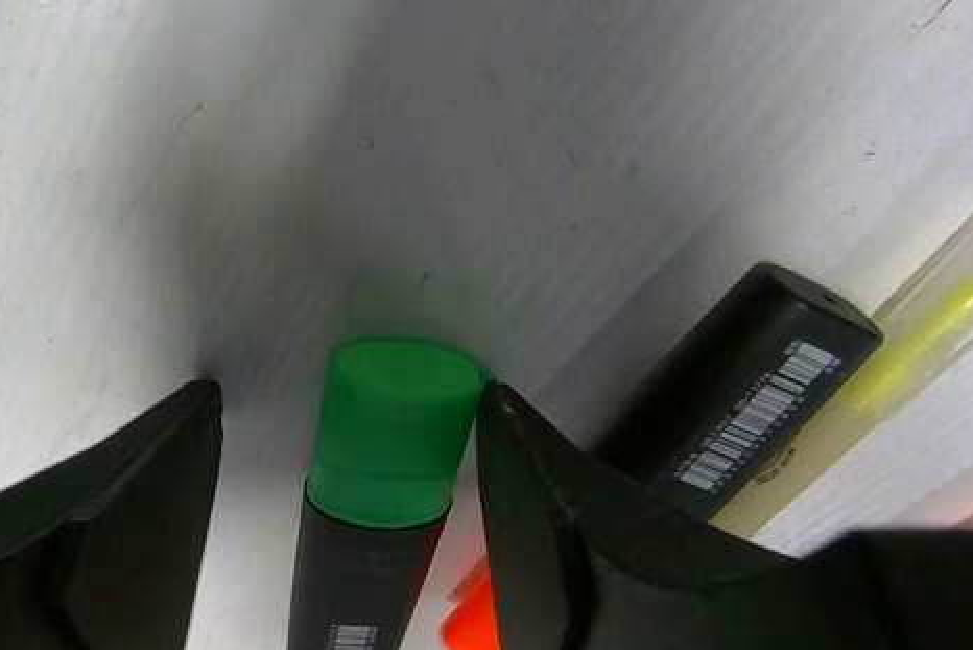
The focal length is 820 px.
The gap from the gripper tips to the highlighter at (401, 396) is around 1.7cm.
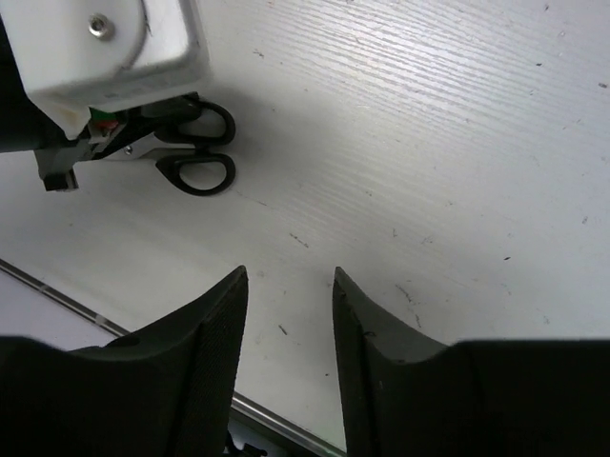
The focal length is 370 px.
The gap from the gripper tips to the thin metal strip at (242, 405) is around 20.9cm.
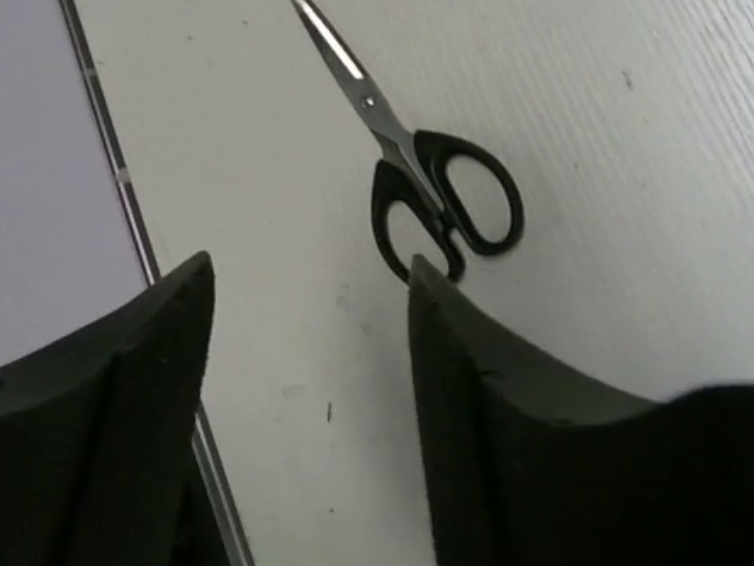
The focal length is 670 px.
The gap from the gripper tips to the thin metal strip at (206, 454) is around 24.2cm.
